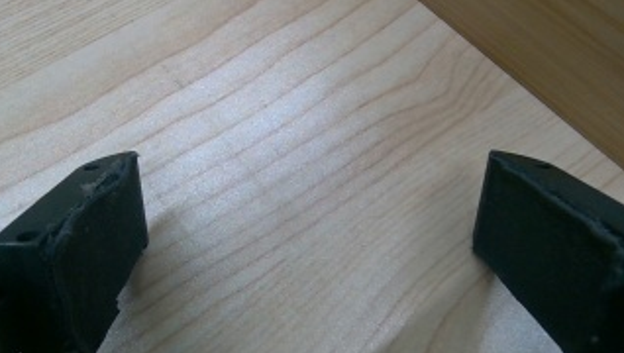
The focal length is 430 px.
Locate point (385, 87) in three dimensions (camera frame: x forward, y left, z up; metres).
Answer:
(0.121, -0.020, 0.025)

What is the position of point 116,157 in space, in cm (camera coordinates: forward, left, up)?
(8.2, 3.9, 0.4)

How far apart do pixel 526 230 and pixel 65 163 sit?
104 mm

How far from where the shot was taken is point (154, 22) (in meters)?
0.126

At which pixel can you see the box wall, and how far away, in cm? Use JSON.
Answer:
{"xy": [552, 42], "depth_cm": 11.0}

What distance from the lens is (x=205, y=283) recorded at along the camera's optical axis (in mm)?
94

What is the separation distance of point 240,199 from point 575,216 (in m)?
0.068

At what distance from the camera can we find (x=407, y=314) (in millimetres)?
94

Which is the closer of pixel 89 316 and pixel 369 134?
pixel 89 316

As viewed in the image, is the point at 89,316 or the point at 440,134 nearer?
the point at 89,316

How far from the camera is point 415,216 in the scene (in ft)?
0.344

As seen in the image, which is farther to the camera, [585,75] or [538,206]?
[585,75]

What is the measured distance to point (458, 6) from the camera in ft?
0.415

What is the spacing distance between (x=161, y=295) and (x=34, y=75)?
74 mm

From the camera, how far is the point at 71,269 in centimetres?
6.1

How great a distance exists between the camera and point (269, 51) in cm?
12.4

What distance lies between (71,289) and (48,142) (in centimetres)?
6.2

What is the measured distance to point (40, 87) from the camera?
113mm
